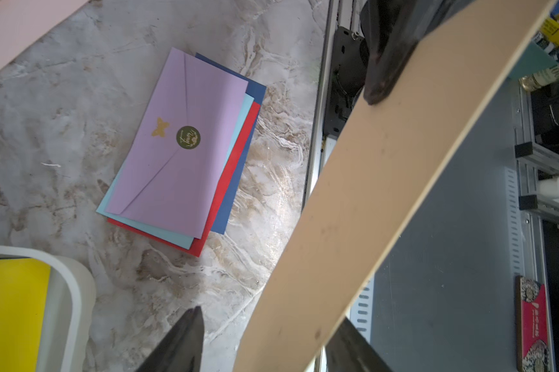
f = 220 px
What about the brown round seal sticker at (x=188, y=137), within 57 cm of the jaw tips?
yes
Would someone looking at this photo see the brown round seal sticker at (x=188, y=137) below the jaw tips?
no
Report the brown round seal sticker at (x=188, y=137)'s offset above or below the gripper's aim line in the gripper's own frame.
up 2.3 cm
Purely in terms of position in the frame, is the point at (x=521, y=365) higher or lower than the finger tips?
lower
